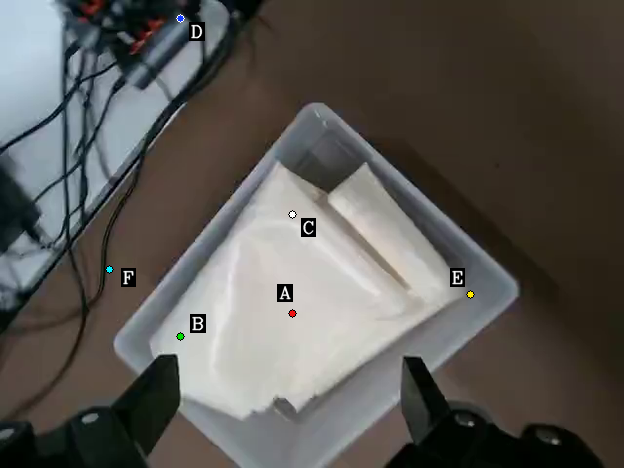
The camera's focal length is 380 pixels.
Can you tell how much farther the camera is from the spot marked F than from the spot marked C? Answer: 131 millimeters.
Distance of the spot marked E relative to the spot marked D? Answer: Roughly 413 millimeters in a straight line.
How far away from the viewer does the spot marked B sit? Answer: Roughly 393 millimeters.
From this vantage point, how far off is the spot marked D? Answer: Close to 393 millimeters.
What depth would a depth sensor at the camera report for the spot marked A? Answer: About 385 millimeters from the camera.
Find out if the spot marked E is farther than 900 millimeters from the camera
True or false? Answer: False
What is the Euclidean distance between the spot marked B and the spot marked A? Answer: About 120 millimeters apart.
